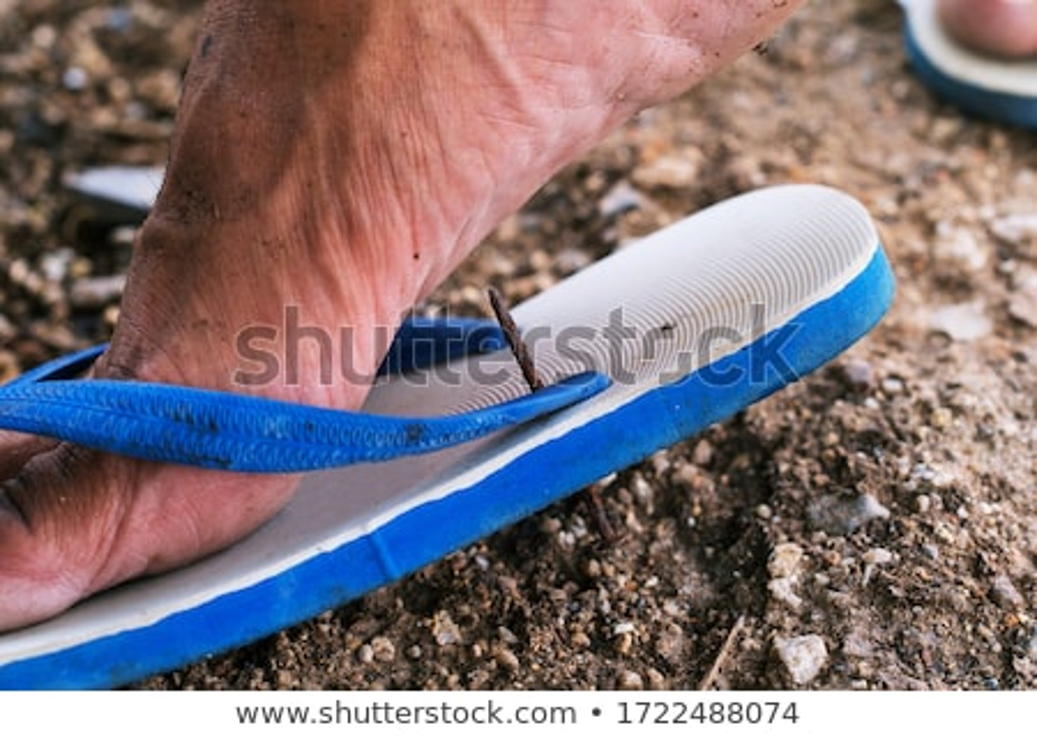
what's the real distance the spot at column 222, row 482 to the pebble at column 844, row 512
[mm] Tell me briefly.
175 millimetres
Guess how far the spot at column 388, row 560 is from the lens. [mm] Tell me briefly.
I'd say 537 millimetres.
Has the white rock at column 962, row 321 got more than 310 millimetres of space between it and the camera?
Yes
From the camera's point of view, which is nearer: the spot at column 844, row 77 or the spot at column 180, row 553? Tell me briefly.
The spot at column 180, row 553 sits closer.
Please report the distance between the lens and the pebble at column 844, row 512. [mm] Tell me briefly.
It's 571 millimetres away.
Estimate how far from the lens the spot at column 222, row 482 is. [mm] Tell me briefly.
The camera is 535 millimetres from the spot at column 222, row 482.
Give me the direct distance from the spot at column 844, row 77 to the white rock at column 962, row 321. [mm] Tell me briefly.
About 167 millimetres.
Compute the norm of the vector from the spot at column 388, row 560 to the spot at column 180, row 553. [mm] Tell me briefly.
Estimated: 55 millimetres.
